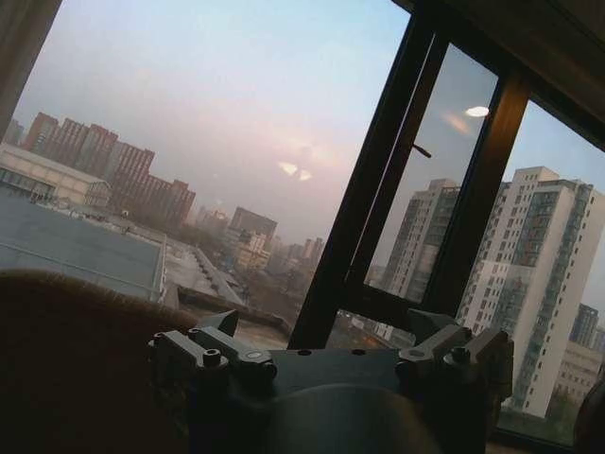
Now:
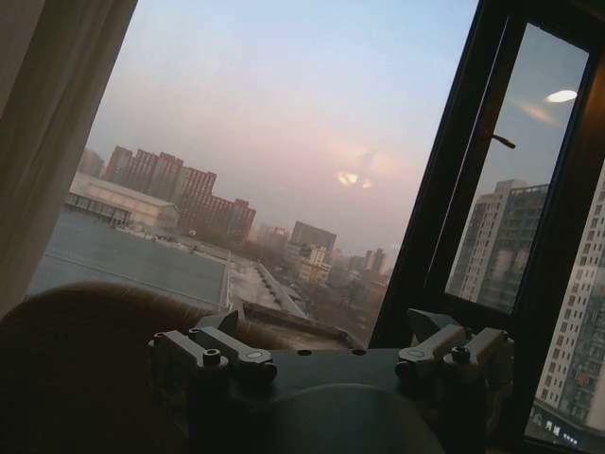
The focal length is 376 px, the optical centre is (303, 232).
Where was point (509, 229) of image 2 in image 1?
[439, 225]
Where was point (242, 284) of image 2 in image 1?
[177, 268]
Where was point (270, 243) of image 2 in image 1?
[208, 228]
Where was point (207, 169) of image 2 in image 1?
[144, 147]
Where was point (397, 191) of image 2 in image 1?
[336, 183]
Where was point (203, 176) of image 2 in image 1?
[140, 153]
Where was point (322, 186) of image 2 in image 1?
[264, 174]
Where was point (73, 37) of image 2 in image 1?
out of view
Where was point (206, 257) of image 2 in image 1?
[139, 239]
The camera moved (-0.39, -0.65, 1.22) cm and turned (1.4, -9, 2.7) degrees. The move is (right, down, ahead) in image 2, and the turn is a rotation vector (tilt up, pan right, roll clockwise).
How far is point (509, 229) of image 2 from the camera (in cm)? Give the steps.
Match in image 1: (439, 225)
Lens distortion: small
Corrected for the turn = (439, 225) rotated by (-1.4, 9, -2.7) degrees = (510, 226)
Shift in y = 226 - 229 = -3 px, too small to triangulate
Depth by eye ~ 93.1 cm
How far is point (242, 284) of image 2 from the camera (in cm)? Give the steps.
Match in image 1: (177, 268)
Lens distortion: small
Corrected for the turn = (177, 268) rotated by (-1.4, 9, -2.7) degrees = (242, 280)
Shift in y = 280 - 284 = -4 px, too small to triangulate
Depth by eye ~ 84.5 cm
